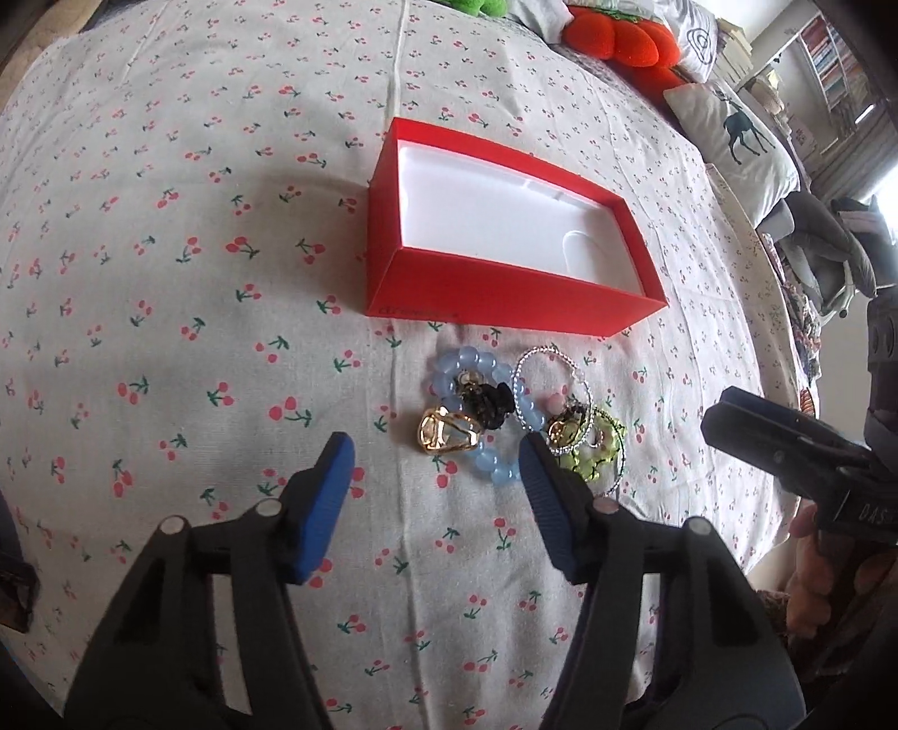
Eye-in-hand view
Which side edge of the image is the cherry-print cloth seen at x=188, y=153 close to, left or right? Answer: left
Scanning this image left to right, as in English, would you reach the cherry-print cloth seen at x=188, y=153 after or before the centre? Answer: before
